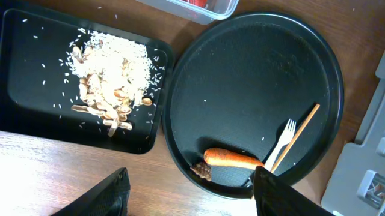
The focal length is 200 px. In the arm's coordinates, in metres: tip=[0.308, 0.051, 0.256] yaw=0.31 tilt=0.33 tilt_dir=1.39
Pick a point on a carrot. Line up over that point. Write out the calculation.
Carrot: at (231, 159)
Going straight down, the gripper lands at: (169, 102)
Offset right in the image ≈ 0.117 m
Offset up in the image ≈ -0.108 m
Image right, in the arm's axes = (cos(yaw), sin(yaw)) = (cos(0.31), sin(0.31)) = (0.952, 0.305)
Image up, in the arm's axes = (-sin(yaw), cos(yaw)) = (-0.305, 0.952)
Move = offset right × image right + offset up × image up = 0.117 × (0.952, 0.305) + (-0.108) × (-0.305, 0.952) = (0.144, -0.067) m
Target = tip + move = (0.308, 0.051) + (0.144, -0.067) = (0.452, -0.016) m
Distance to move = √(0.144² + (-0.067)²) = 0.159 m
Lined up before the move (within 0.02 m)? 0.159 ≥ 0.02, so no
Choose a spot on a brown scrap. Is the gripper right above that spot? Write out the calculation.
Brown scrap: at (201, 171)
Going straight down, the gripper lands at: (169, 102)
Offset right in the image ≈ 0.059 m
Offset up in the image ≈ -0.130 m
Image right, in the arm's axes = (cos(yaw), sin(yaw)) = (cos(0.31), sin(0.31)) = (0.952, 0.305)
Image up, in the arm's axes = (-sin(yaw), cos(yaw)) = (-0.305, 0.952)
Move = offset right × image right + offset up × image up = 0.059 × (0.952, 0.305) + (-0.130) × (-0.305, 0.952) = (0.096, -0.106) m
Target = tip + move = (0.308, 0.051) + (0.096, -0.106) = (0.404, -0.055) m
Distance to move = √(0.096² + (-0.106)²) = 0.143 m
Lined up (within 0.02 m)? 0.143 ≥ 0.02, so no
